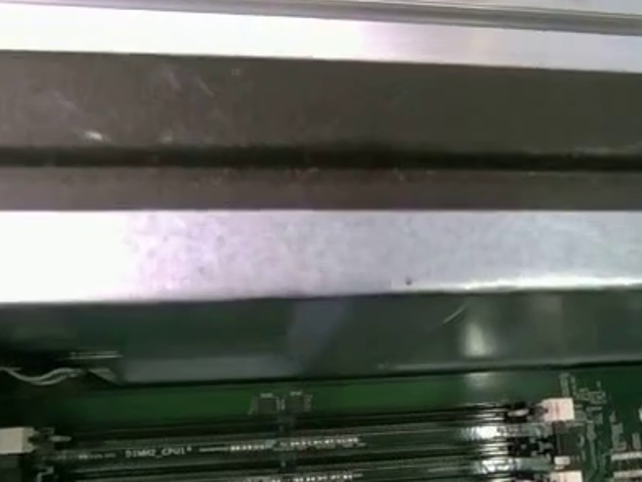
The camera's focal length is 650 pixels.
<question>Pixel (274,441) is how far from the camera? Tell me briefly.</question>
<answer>It's about 18.6 cm away.</answer>
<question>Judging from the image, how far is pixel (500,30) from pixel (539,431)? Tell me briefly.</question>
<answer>Somewhere around 16.2 cm.</answer>
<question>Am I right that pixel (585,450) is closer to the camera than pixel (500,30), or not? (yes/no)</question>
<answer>Yes.</answer>
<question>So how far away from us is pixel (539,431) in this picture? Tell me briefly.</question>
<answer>Approximately 18.5 cm.</answer>
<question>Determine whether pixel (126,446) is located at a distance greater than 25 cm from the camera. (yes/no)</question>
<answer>No.</answer>
